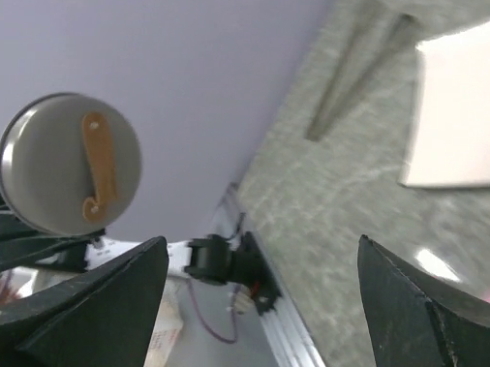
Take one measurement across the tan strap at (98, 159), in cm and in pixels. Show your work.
Physical size ~ 8.4 cm
Edge pixels: (98, 113), (99, 221)
Size in pixels = sqrt((99 - 98)**2 + (221 - 113)**2) = 108 px
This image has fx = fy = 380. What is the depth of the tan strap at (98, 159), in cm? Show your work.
Distance = focal length * physical size / size in pixels = 380 * 8.4 / 108 = 29.6 cm
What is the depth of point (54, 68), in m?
0.737
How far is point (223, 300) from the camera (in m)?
0.875
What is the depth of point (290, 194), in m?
0.766
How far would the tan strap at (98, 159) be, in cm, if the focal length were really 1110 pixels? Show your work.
Distance = focal length * physical size / size in pixels = 1110 * 8.4 / 108 = 86.3 cm
